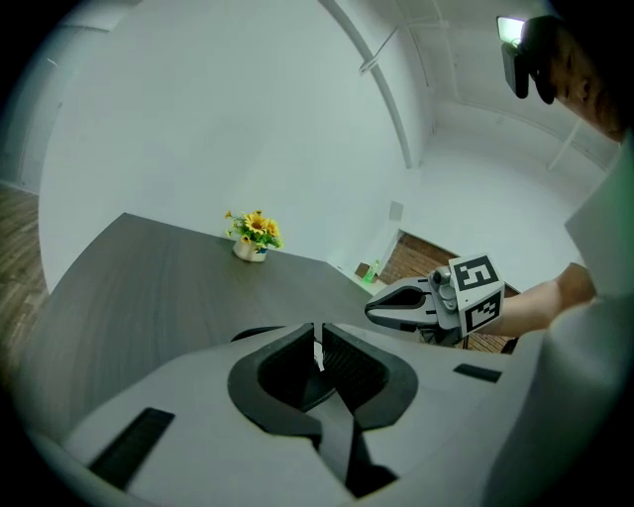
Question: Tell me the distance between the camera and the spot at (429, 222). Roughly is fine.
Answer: Maybe 143 centimeters.

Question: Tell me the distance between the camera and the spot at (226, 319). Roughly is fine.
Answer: Maybe 24 centimeters.

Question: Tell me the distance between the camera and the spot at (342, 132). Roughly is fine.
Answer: Maybe 71 centimeters.

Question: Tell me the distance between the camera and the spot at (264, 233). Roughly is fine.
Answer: Maybe 48 centimeters.

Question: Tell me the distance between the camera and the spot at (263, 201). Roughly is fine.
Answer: Maybe 64 centimeters.

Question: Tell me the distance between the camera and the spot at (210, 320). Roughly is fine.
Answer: Maybe 22 centimeters.

